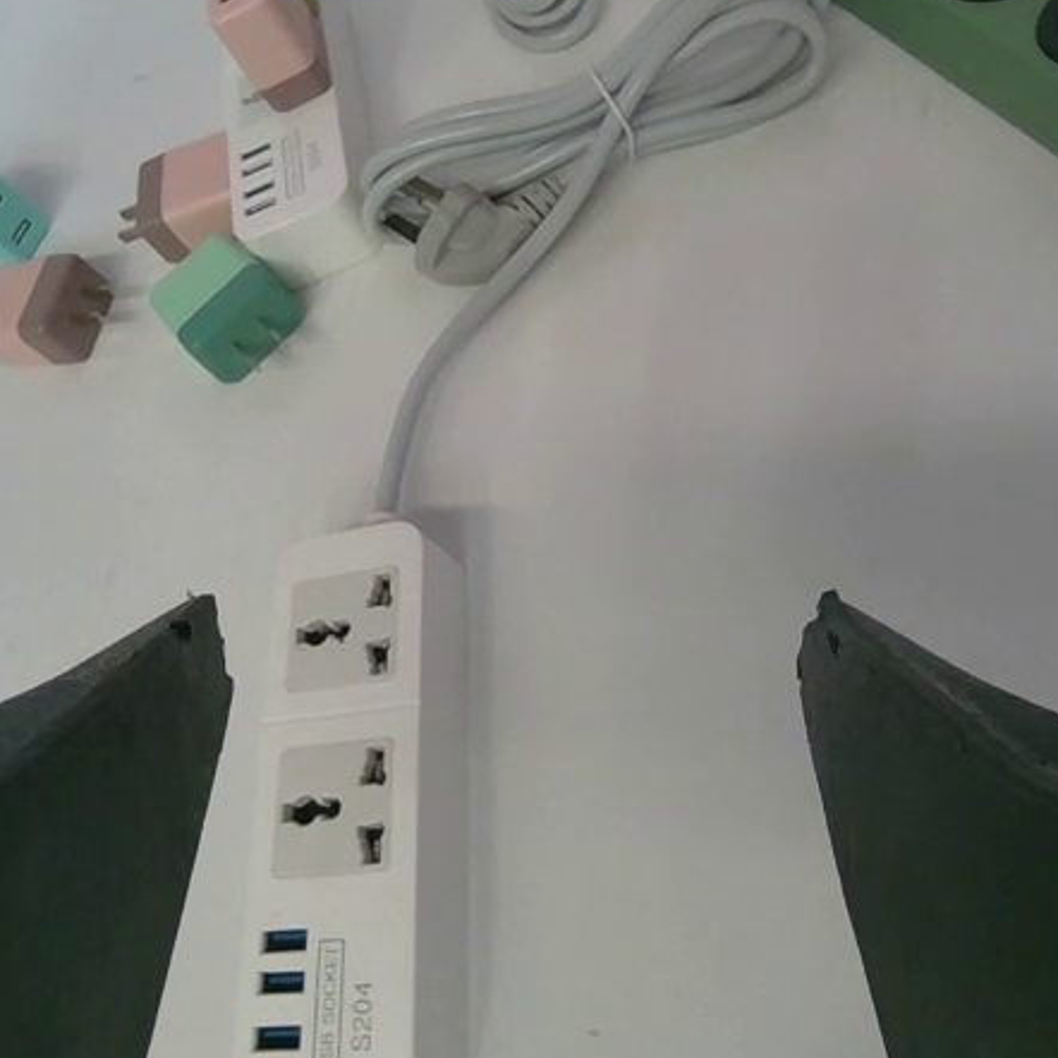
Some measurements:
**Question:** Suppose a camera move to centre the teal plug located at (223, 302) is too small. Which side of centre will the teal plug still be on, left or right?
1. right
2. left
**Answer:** 2

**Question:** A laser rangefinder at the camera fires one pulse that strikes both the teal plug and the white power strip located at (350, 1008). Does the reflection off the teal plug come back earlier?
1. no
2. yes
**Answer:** 1

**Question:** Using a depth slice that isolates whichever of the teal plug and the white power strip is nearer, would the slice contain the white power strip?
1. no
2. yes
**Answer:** 2

